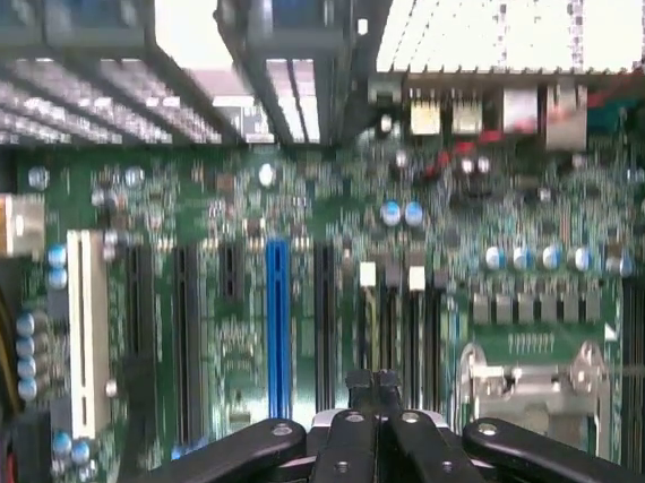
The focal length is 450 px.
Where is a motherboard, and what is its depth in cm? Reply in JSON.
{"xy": [209, 290], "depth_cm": 20.1}
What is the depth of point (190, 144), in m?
0.193
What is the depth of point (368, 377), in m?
0.148
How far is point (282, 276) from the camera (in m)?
0.196
